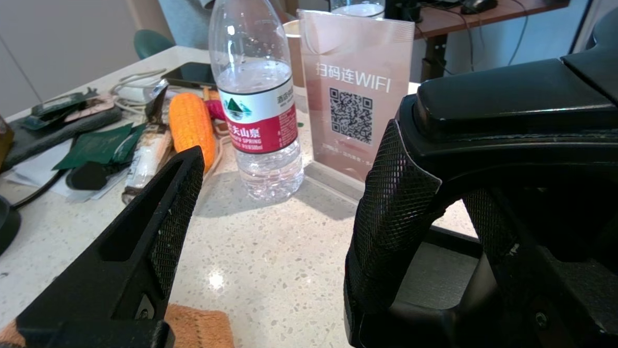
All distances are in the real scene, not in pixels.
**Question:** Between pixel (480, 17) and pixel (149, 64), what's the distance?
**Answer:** 84.4 centimetres

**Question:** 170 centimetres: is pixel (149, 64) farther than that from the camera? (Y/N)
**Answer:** N

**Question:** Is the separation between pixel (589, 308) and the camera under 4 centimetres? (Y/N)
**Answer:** N

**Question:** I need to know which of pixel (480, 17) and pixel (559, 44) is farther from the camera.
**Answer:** pixel (559, 44)

